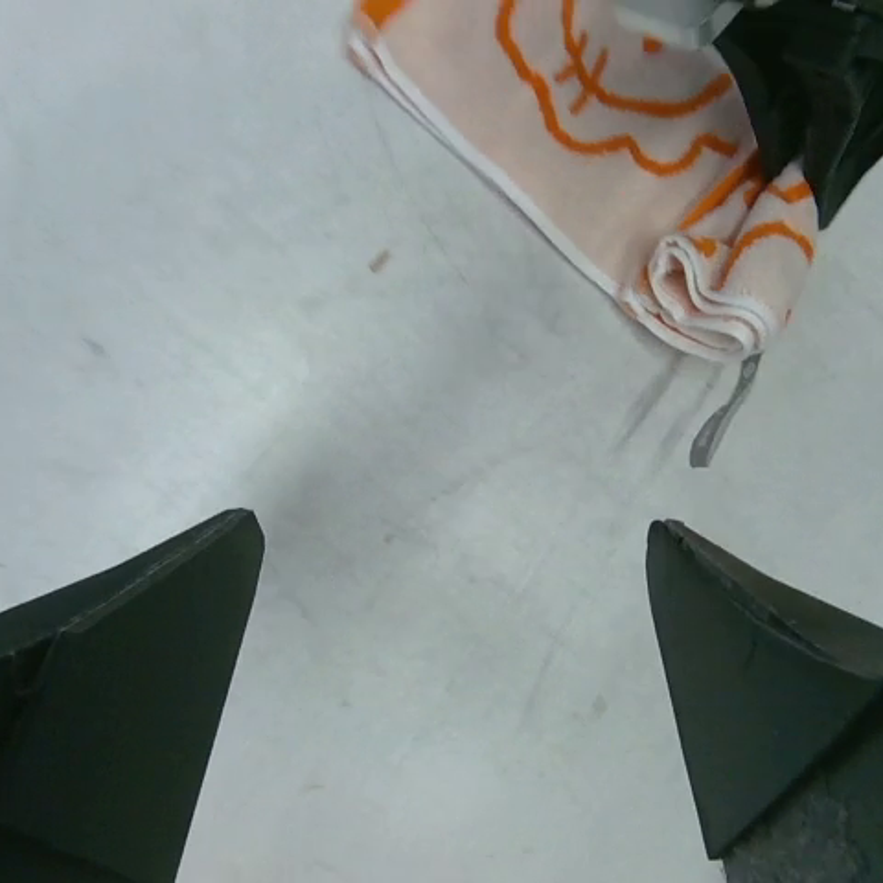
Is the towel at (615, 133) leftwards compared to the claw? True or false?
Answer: False.
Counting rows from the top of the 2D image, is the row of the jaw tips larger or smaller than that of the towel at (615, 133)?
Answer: Larger.
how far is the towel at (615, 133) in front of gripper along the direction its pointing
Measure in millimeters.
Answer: 258 millimeters.
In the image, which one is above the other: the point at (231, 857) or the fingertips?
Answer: The fingertips.
